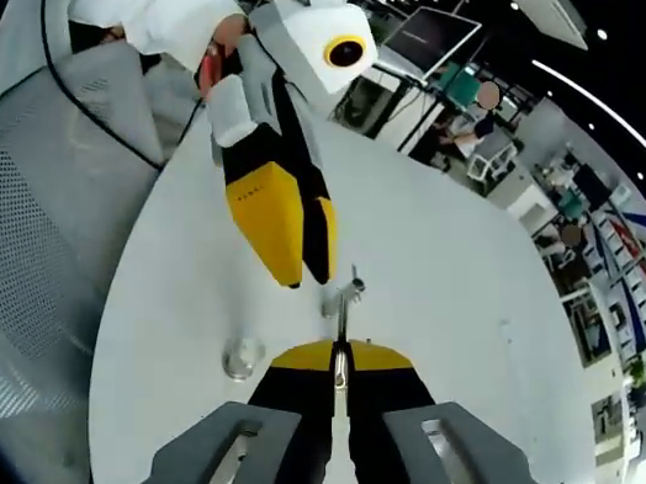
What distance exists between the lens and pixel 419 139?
201.3 cm

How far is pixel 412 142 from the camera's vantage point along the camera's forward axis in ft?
6.655

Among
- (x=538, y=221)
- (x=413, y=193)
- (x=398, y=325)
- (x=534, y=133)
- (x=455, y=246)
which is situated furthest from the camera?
(x=534, y=133)

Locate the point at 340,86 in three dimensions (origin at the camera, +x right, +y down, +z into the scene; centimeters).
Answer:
(1.2, -10.9, 16.2)

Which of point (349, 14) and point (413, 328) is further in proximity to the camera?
point (413, 328)

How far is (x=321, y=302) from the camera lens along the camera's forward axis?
26.8cm

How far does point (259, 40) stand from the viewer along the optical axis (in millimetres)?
114

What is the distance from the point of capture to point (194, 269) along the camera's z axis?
0.743ft

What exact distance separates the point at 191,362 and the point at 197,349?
13mm

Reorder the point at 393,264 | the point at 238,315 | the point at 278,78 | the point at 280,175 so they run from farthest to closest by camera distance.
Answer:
the point at 393,264 → the point at 238,315 → the point at 278,78 → the point at 280,175

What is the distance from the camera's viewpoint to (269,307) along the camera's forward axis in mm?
240

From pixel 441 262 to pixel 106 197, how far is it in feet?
1.579

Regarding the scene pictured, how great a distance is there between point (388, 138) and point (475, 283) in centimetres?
186.7

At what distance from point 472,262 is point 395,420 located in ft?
1.623

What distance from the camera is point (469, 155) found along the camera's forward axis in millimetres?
2030

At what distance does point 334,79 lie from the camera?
15.3 centimetres

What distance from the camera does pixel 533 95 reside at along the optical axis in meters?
3.327

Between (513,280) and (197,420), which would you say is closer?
(197,420)

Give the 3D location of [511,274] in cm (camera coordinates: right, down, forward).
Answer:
(46.8, 8.7, 53.2)

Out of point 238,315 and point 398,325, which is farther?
point 398,325

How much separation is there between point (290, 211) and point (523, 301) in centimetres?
64.6

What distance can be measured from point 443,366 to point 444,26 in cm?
81.3

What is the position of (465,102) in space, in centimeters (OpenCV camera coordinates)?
(97.8, -94.3, 142.2)
